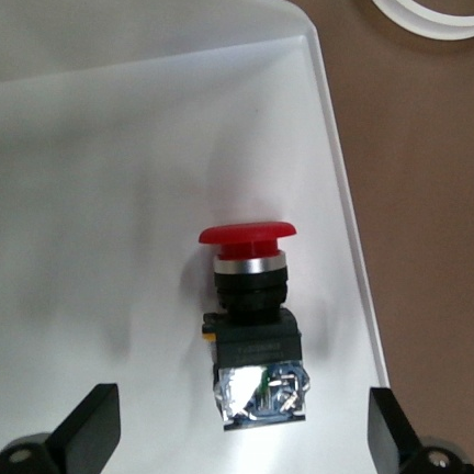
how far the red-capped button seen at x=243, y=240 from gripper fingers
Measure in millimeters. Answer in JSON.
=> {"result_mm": 61}
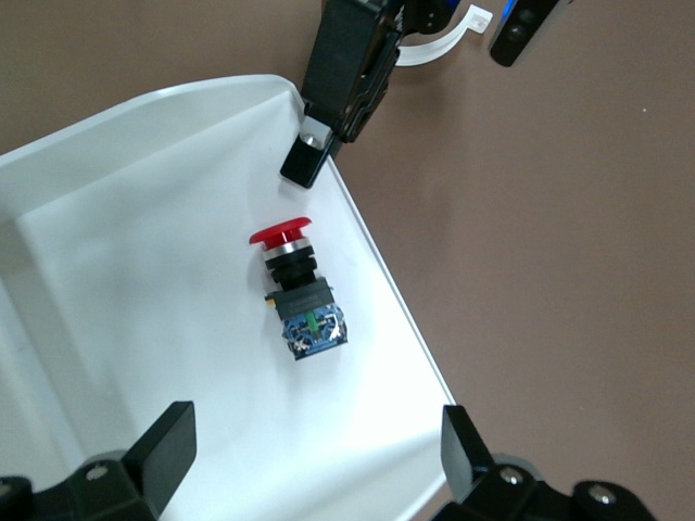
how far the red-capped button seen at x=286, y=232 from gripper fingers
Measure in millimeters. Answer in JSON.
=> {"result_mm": 115}
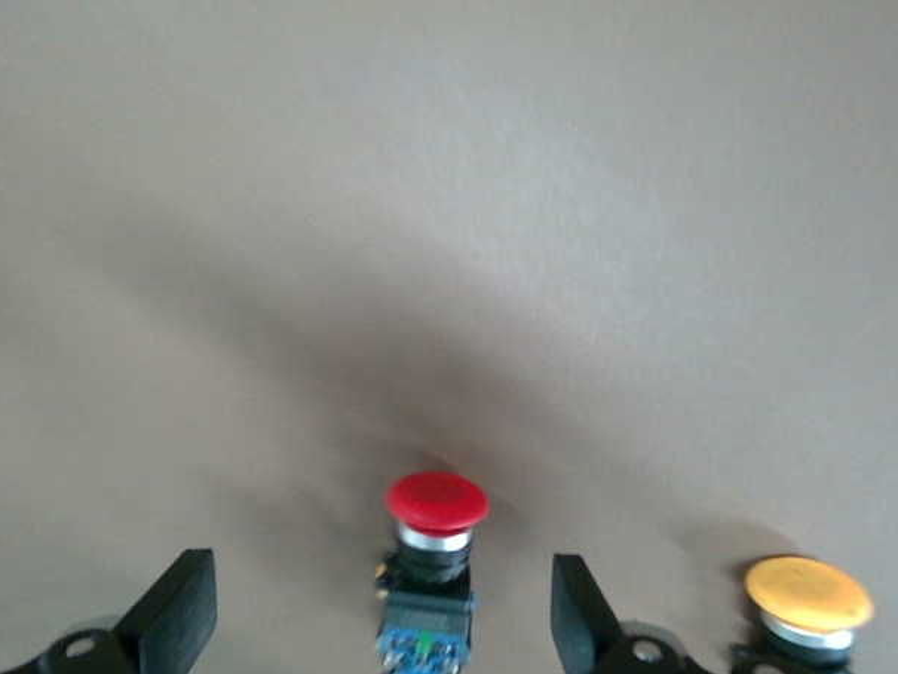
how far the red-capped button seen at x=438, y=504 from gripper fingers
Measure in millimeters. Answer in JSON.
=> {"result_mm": 57}
